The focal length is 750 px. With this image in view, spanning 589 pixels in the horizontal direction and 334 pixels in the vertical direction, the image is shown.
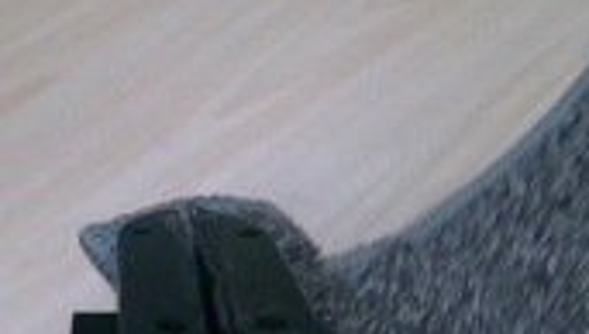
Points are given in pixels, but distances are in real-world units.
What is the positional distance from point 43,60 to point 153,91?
47mm

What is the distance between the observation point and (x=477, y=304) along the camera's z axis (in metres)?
0.233

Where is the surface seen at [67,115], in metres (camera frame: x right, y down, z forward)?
(-0.082, -0.019, 0.265)

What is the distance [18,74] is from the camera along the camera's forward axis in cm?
27.5

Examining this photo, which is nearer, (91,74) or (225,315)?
(225,315)

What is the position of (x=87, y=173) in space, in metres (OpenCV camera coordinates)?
(-0.071, 0.002, 0.252)

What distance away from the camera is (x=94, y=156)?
257mm

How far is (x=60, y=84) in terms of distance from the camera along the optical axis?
0.896ft

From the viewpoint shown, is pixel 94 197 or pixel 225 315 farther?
pixel 94 197

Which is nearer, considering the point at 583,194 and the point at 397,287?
the point at 397,287

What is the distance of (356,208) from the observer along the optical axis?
0.825 ft

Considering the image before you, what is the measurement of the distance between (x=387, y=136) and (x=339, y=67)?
0.110ft

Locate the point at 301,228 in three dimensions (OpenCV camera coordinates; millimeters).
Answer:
(1, 20, 245)

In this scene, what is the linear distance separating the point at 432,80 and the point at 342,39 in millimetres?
36

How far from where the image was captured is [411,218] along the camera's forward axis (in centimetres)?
25.1

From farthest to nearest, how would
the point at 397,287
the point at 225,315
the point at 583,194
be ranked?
the point at 583,194 → the point at 397,287 → the point at 225,315

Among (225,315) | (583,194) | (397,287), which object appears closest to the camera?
(225,315)

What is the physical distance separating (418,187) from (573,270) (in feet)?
0.166

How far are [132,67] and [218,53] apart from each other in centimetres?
3.2

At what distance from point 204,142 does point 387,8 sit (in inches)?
3.52

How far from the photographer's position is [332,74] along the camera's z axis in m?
0.281

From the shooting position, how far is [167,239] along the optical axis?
0.361 ft

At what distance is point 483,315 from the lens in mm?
231
